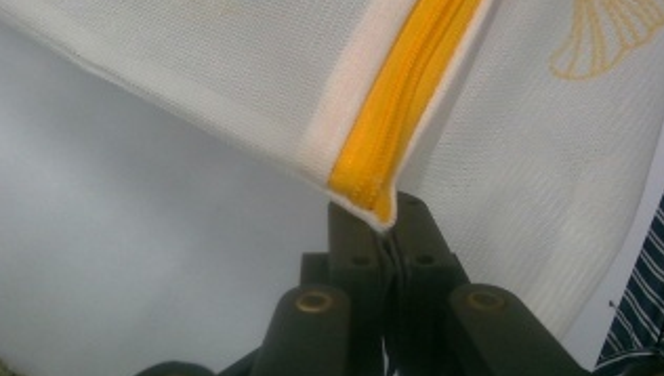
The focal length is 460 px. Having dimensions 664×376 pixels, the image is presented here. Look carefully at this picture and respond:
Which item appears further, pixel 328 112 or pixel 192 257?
pixel 192 257

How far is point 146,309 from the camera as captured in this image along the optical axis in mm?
141

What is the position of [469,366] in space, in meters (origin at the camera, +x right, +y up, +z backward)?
(0.019, -0.024, -0.061)

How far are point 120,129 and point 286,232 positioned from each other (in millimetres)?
70

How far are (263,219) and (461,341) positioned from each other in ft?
0.321

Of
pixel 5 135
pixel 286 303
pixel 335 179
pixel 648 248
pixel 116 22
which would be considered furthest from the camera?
pixel 648 248

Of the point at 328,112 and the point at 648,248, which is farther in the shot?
the point at 648,248

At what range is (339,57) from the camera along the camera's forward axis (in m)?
0.108

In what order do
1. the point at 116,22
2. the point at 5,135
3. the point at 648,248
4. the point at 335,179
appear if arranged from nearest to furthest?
1. the point at 335,179
2. the point at 116,22
3. the point at 5,135
4. the point at 648,248

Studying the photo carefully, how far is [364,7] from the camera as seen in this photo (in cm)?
10.9

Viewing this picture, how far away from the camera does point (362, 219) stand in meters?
0.096

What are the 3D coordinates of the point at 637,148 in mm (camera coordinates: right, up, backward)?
(105, 14, -157)

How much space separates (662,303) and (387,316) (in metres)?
0.203

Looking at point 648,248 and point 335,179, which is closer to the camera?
point 335,179

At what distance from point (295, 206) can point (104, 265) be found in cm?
6.4

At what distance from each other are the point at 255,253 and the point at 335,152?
6.2cm

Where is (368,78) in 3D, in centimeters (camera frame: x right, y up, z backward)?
(0.8, 2.5, -10.3)

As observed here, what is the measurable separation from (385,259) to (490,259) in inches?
2.09

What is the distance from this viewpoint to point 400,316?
78 mm

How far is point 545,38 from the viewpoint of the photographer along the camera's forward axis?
0.152 m

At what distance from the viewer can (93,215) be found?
150mm

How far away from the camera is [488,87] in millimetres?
145

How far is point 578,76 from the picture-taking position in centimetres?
15.5
